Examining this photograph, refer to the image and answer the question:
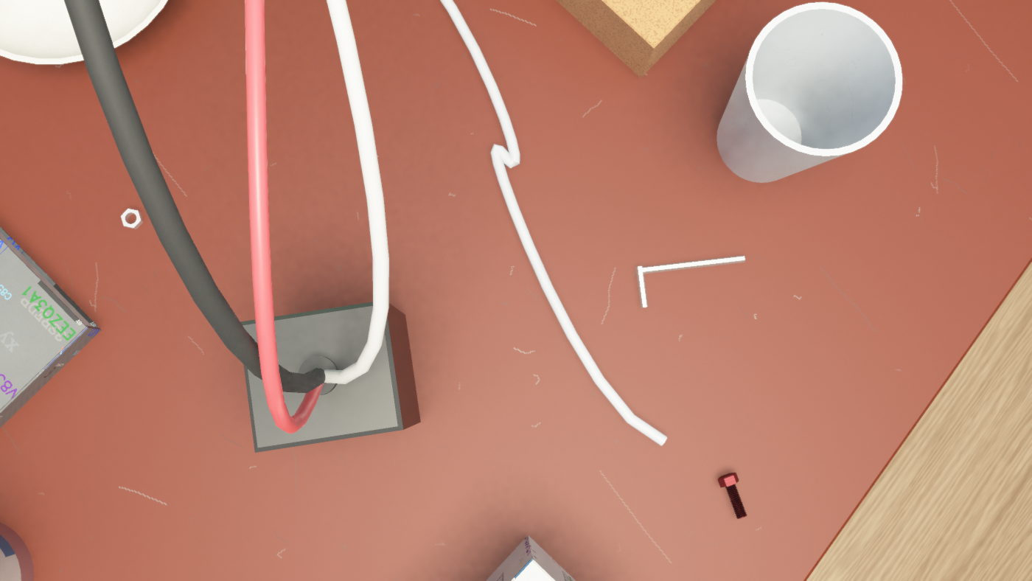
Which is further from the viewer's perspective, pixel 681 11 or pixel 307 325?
pixel 681 11

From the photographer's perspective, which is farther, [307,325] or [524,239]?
[524,239]

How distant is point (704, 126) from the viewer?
580mm

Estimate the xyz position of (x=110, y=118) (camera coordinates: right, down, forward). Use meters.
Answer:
(-0.098, -0.042, 0.252)

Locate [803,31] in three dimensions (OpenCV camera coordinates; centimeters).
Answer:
(13.5, -12.2, 49.1)

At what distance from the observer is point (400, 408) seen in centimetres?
46.6

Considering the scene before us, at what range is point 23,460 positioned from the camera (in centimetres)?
55.9

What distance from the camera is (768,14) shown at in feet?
1.925

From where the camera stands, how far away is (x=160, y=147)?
576 mm

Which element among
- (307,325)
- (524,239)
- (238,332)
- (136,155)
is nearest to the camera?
(136,155)

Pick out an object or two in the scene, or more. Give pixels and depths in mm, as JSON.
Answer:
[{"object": "hex key", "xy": [679, 266], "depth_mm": 569}, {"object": "nut", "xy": [127, 216], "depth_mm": 569}]

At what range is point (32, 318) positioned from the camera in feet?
1.794

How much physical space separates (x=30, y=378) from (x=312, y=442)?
18.4cm

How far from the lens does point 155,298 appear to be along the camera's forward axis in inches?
22.37

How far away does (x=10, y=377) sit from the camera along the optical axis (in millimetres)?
544

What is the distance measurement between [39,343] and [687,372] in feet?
1.128

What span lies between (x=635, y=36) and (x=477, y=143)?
105mm

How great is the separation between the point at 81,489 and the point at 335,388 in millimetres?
191
